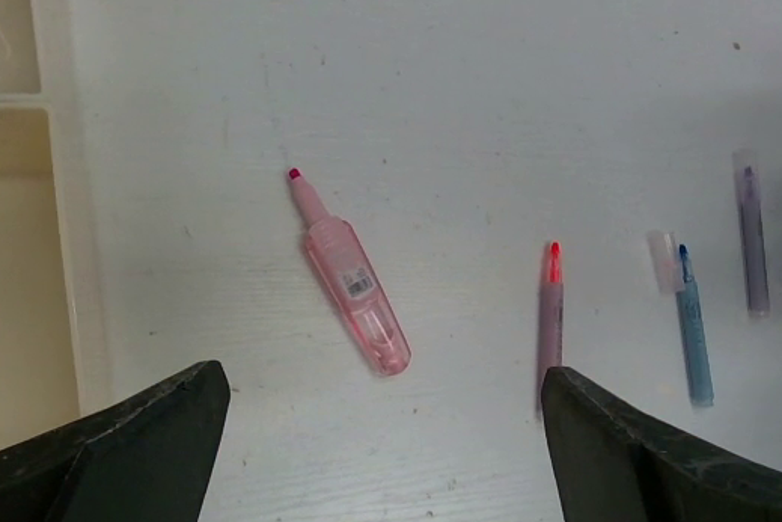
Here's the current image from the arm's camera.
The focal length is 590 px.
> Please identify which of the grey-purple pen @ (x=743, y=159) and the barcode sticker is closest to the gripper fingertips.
the barcode sticker
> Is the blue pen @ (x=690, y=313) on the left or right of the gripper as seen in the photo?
right
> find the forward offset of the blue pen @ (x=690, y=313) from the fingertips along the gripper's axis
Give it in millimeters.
160 mm
